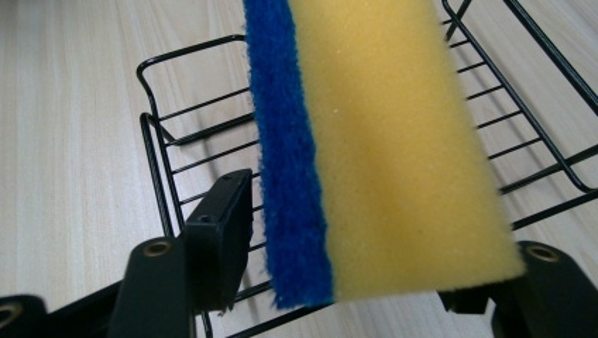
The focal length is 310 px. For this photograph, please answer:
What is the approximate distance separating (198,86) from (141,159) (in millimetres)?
66

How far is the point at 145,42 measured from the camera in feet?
0.80

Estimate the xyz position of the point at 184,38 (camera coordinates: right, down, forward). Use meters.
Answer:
(-0.090, -0.103, 0.241)

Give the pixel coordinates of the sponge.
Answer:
(394, 141)

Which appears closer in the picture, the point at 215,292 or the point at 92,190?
the point at 215,292

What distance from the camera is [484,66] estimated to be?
0.22 meters

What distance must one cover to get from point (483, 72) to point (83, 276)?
29.3 centimetres

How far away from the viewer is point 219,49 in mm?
235

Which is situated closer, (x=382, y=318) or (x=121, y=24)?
(x=382, y=318)

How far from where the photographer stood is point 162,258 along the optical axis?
0.06 m

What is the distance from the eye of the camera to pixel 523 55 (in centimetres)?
22.0

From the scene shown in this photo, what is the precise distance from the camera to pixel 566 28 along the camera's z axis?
0.23m

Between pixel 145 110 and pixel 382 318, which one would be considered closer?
pixel 382 318

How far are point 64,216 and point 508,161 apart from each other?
11.26 inches

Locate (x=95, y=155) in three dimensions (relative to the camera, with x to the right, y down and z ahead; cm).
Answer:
(-14.0, -0.9, 21.0)

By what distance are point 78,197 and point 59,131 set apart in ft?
0.18

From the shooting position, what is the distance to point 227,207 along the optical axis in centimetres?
8.0

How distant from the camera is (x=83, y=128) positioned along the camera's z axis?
0.22 meters
